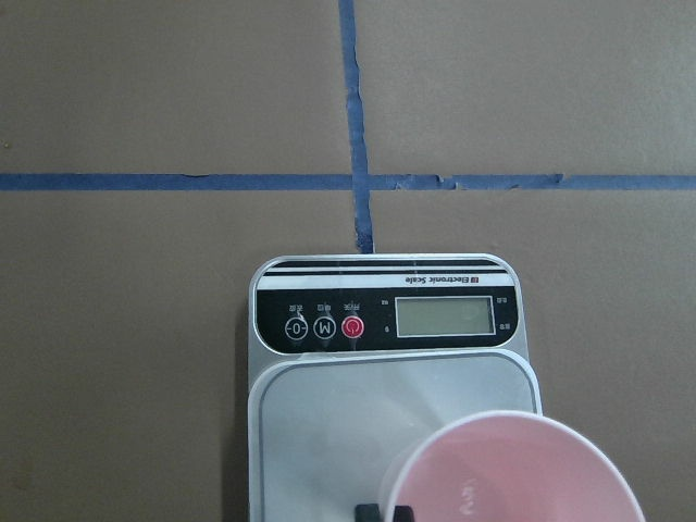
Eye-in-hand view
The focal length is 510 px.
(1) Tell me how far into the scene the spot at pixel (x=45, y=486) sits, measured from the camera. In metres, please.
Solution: 0.248m
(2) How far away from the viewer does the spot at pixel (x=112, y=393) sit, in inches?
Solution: 10.3in
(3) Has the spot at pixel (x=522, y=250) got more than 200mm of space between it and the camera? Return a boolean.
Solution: True
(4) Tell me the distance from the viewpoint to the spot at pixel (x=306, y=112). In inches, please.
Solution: 12.1in
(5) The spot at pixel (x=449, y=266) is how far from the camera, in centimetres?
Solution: 27.9cm
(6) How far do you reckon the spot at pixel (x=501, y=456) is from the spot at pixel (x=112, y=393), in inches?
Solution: 7.6in
